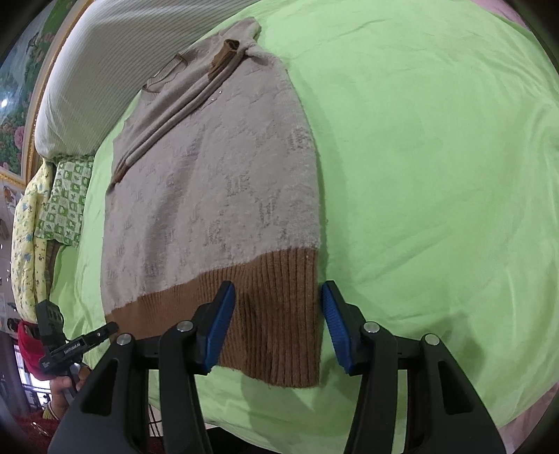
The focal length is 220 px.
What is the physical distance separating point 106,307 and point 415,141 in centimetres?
48.9

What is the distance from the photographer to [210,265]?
17.9cm

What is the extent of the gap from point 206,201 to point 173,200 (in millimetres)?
69

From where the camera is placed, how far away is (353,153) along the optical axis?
0.454ft

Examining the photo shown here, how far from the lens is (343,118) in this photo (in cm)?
14.9

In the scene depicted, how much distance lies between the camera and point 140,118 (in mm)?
377

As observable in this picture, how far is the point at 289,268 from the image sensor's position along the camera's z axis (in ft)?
0.420

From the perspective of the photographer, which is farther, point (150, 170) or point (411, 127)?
point (150, 170)

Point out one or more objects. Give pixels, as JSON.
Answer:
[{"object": "patterned pillows", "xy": [59, 196]}, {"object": "striped white bolster", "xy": [115, 70]}]

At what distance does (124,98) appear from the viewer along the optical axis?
427mm

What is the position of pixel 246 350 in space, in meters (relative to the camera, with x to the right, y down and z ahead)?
(-0.022, 0.084, 0.136)

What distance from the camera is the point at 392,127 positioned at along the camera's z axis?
128mm

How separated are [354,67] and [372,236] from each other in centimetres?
17.2

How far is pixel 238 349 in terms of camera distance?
14.0 centimetres

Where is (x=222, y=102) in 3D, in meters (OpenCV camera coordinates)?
(-0.073, -0.175, 0.245)

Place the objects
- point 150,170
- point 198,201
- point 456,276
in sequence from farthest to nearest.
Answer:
point 150,170
point 198,201
point 456,276

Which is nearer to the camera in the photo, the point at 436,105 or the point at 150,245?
the point at 436,105

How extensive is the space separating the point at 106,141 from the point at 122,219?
44.4 cm
